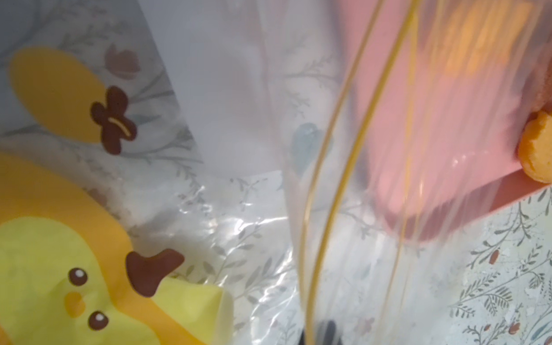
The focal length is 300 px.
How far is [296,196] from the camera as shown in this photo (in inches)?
5.71

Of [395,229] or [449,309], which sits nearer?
[395,229]

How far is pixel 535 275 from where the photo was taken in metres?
0.204

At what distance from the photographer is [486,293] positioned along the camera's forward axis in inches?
7.79

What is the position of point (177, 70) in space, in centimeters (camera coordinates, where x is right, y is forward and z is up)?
(-3.7, 12.1, 3.7)

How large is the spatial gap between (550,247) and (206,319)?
0.245 m

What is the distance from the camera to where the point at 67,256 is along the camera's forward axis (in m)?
0.126

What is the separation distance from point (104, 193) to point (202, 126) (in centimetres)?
4.5

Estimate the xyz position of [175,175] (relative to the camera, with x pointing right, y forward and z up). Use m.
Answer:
(-0.041, 0.132, -0.001)

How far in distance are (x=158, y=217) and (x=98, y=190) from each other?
24mm

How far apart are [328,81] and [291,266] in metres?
0.089

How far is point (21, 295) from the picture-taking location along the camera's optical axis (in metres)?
0.127

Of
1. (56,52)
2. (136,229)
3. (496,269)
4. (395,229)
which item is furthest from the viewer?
(496,269)

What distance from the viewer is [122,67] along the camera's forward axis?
0.118 metres

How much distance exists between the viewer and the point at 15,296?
12.6 centimetres

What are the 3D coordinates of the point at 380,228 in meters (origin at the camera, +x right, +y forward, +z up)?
(0.059, 0.160, -0.029)

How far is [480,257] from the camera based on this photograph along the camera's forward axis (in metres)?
0.186

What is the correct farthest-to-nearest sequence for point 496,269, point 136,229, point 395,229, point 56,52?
point 496,269 → point 395,229 → point 136,229 → point 56,52

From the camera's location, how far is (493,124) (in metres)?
0.154

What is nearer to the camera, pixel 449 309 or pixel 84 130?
pixel 84 130

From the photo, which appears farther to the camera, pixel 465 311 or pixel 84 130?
pixel 465 311

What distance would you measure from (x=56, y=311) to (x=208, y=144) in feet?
0.274

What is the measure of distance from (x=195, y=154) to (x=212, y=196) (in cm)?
1.9
